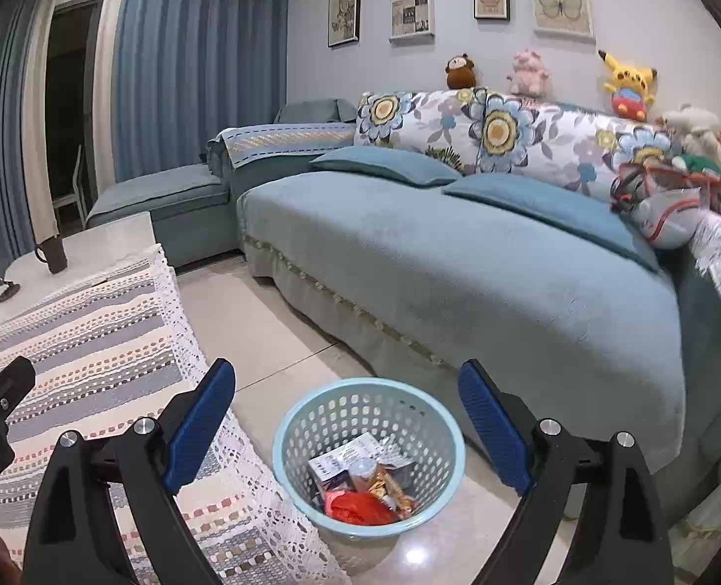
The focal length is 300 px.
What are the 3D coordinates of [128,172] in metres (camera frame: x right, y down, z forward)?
(-1.707, -0.886, 1.636)

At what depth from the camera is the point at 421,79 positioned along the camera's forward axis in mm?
1304

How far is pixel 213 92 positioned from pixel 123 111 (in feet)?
2.443

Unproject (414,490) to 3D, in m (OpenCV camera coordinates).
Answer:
(0.106, 0.375, 0.481)

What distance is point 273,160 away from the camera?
1.184 meters

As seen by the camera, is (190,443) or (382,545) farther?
(382,545)

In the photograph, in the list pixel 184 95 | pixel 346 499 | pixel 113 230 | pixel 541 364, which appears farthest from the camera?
pixel 184 95

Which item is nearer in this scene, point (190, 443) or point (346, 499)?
point (190, 443)

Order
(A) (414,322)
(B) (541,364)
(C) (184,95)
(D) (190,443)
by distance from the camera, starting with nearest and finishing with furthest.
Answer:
(D) (190,443)
(B) (541,364)
(A) (414,322)
(C) (184,95)

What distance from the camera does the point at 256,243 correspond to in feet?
3.814

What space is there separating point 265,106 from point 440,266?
94.19 inches

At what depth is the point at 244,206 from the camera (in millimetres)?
1159

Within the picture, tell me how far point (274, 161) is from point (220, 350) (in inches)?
31.94

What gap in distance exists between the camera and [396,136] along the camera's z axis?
1.154m

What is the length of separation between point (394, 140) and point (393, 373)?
3.105ft

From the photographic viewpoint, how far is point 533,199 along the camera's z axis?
71.2 centimetres

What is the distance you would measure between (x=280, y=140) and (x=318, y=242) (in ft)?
2.271

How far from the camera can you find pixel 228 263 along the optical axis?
4.701 ft

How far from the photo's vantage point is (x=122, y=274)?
1.612 feet

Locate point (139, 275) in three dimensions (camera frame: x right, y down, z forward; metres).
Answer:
(-0.440, -0.031, 0.491)

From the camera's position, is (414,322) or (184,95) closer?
(414,322)

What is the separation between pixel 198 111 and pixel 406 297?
89.03 inches

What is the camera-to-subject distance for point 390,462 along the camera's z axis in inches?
18.37
